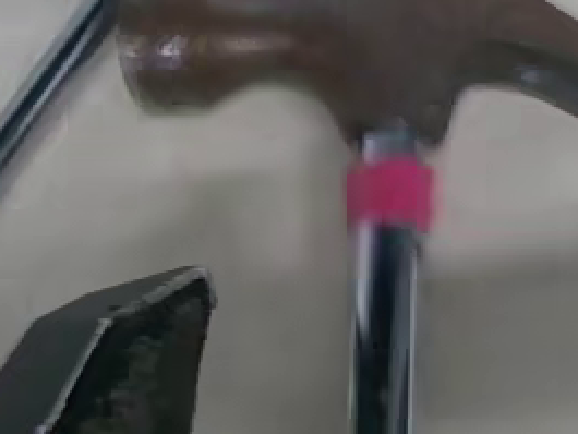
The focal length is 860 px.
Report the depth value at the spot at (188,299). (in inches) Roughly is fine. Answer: About 4 in
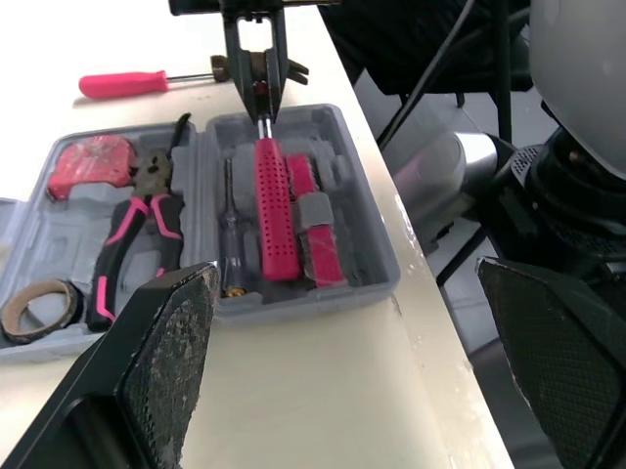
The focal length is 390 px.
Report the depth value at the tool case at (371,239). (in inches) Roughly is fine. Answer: About 10 in
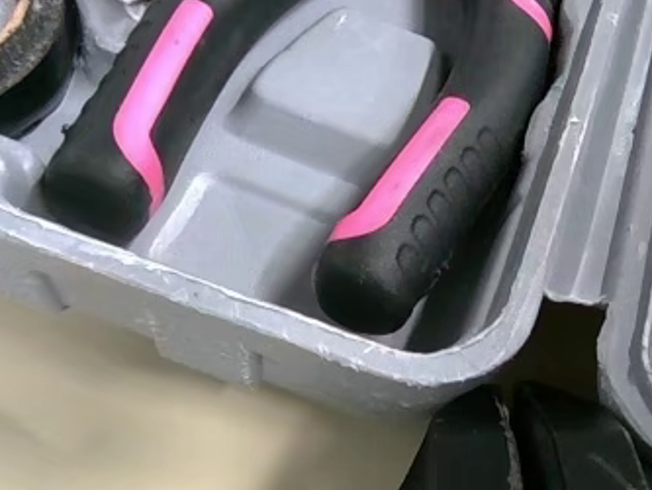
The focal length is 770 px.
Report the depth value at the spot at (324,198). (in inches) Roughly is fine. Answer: About 4 in
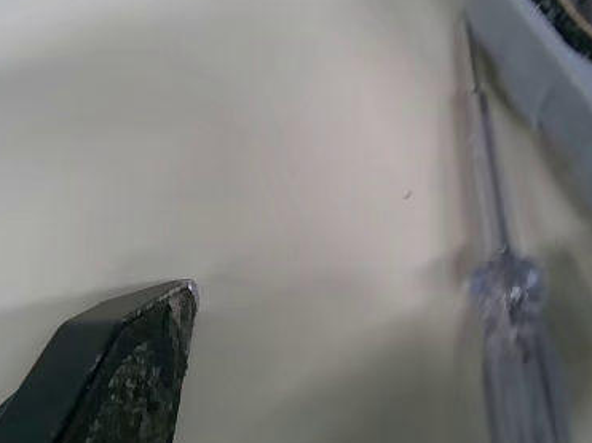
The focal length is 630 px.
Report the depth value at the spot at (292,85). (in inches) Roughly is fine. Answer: About 5 in
